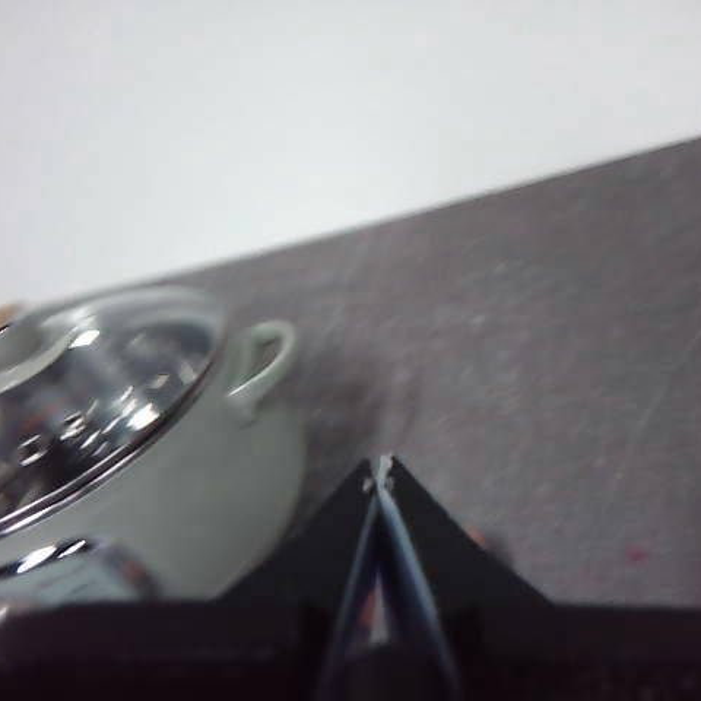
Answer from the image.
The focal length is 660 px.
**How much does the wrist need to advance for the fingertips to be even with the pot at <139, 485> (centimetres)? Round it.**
17 cm.

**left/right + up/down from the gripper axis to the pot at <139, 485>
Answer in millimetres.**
Left 119 mm, then down 110 mm.

